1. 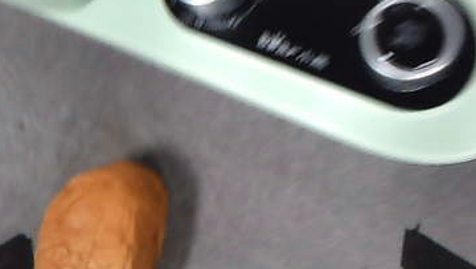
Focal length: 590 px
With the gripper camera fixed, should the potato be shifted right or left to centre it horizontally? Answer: right
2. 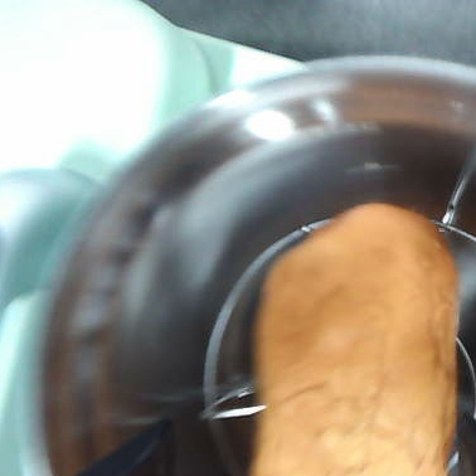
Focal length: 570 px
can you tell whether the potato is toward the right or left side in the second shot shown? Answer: right
